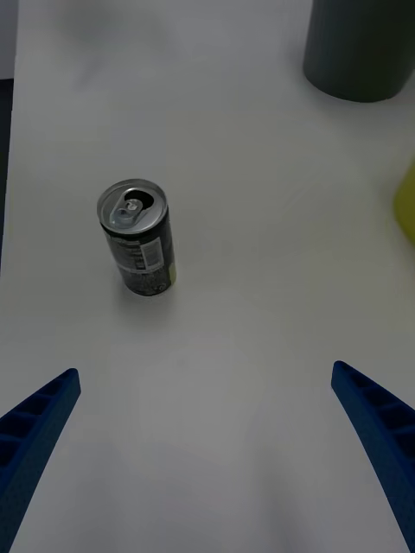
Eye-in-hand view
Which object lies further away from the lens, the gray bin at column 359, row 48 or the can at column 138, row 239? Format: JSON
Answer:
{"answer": "gray bin"}
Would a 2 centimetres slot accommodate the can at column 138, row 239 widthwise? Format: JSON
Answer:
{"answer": false}
